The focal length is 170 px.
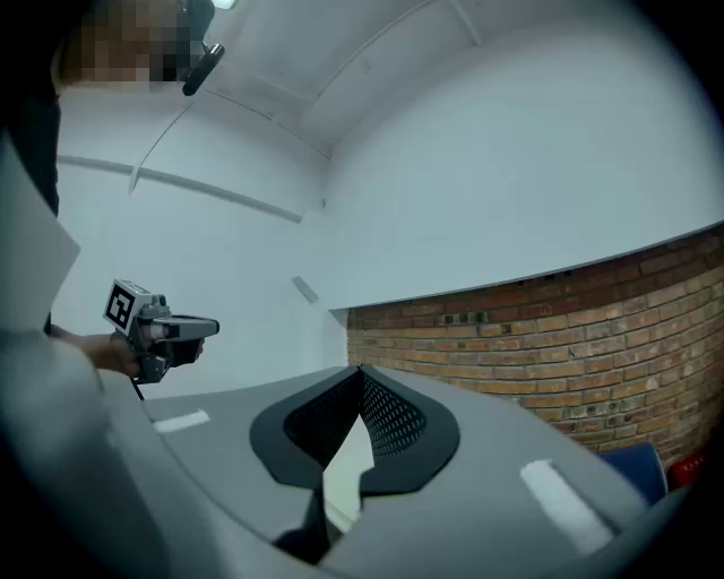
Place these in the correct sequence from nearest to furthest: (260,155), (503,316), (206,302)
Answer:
(503,316), (206,302), (260,155)

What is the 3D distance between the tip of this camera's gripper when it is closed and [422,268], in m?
0.644

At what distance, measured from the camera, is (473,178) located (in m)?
0.547

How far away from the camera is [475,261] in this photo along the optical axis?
0.535 meters

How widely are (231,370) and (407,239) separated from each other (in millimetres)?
1189

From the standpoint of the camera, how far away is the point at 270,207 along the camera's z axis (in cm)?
107.7

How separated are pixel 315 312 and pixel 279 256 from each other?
0.471m

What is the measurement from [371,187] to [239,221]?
90.5cm

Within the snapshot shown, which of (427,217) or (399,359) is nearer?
(427,217)

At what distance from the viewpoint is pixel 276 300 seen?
1.049m

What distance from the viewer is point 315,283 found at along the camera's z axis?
114.7 centimetres

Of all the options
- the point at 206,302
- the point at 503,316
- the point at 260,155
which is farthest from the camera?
the point at 260,155

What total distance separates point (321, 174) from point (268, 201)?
654mm

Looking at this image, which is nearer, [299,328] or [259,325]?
[259,325]

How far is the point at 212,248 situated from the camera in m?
0.825

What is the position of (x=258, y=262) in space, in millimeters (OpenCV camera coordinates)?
(-690, -149, 1011)

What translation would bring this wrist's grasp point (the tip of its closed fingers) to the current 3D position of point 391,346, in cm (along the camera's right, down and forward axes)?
(16.6, 29.1, 81.7)

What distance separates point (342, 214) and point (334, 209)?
13.9 centimetres

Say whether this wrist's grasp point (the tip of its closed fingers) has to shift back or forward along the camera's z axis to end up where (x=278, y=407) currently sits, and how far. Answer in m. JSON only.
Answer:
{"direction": "back", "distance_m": 0.054}

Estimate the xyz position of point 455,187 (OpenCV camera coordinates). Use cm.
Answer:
(38.1, -41.1, 60.4)

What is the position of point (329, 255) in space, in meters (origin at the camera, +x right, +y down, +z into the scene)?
(-0.248, -0.224, 1.219)

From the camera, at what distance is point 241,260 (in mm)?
938

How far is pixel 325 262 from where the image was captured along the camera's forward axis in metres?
1.238

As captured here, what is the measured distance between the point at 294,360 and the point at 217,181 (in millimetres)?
1294

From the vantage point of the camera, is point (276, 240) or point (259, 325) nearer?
point (259, 325)

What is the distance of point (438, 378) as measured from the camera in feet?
2.310

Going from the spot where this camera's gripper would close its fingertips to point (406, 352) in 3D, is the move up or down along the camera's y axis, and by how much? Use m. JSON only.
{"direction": "down", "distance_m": 0.299}
